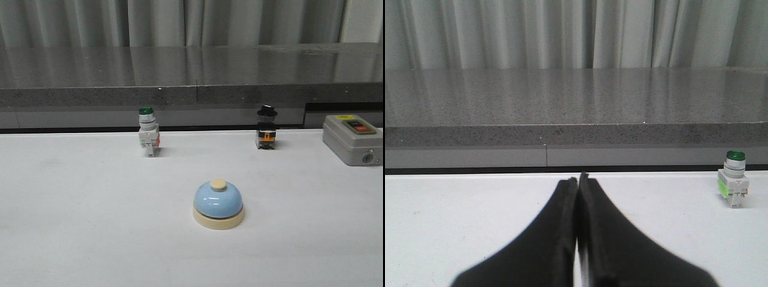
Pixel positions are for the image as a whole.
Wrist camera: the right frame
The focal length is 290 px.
What is the longest dimension of the green-capped push-button switch at (733,187)?
roughly 0.084 metres
From this vantage point, how far off is the green-capped push-button switch at (733,187)?
roughly 0.424 metres
